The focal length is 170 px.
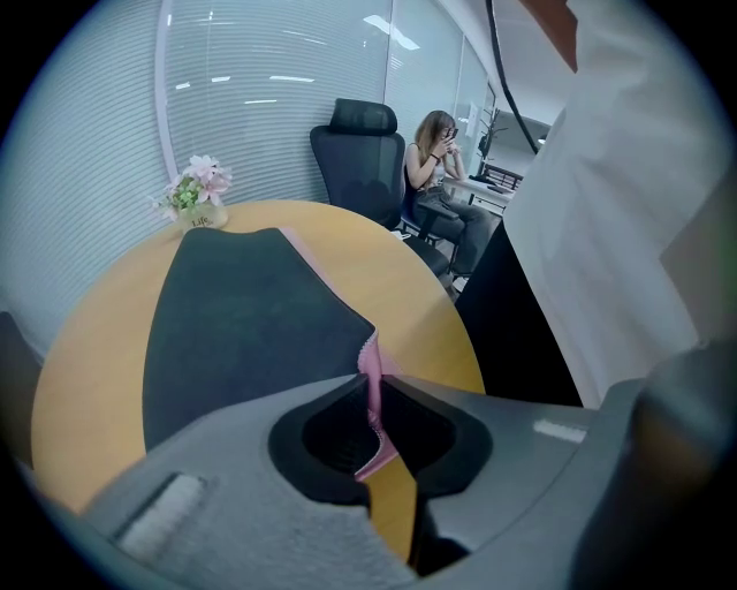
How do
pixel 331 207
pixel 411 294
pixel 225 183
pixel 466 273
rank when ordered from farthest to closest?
1. pixel 466 273
2. pixel 331 207
3. pixel 225 183
4. pixel 411 294

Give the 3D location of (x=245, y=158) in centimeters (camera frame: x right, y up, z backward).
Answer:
(-49.9, 53.7, -50.2)

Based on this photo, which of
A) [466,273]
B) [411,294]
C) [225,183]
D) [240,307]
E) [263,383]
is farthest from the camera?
[466,273]

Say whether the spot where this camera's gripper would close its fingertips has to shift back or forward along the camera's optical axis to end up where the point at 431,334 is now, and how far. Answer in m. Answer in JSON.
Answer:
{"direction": "forward", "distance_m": 0.067}

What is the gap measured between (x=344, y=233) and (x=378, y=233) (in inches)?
2.63

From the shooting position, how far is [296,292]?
201 mm

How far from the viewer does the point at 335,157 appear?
698 mm

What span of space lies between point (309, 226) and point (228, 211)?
0.347 metres

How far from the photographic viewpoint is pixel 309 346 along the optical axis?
6.05 inches

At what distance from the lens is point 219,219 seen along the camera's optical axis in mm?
334

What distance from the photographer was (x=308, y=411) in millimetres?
63

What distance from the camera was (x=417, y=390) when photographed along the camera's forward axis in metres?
0.083

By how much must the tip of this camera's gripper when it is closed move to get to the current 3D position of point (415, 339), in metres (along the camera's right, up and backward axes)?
(0.038, 0.005, -0.062)

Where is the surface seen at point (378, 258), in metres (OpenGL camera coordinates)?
(0.012, 0.053, -0.271)

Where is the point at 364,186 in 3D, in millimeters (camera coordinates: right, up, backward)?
(-32, 568, -842)

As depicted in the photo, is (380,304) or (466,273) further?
(466,273)

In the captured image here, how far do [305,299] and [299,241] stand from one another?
0.153 m

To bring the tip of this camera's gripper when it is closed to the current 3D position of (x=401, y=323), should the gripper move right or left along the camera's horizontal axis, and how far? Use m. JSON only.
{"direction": "right", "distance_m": 0.026}

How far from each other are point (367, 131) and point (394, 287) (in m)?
0.929

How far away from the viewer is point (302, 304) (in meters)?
0.187

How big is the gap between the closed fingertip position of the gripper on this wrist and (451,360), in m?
0.088

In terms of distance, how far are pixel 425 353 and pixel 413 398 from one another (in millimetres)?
92

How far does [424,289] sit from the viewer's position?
0.227m

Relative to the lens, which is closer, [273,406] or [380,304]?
[273,406]

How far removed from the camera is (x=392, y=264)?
262 millimetres

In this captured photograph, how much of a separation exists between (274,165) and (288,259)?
69.8 centimetres

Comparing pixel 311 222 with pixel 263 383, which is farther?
pixel 311 222
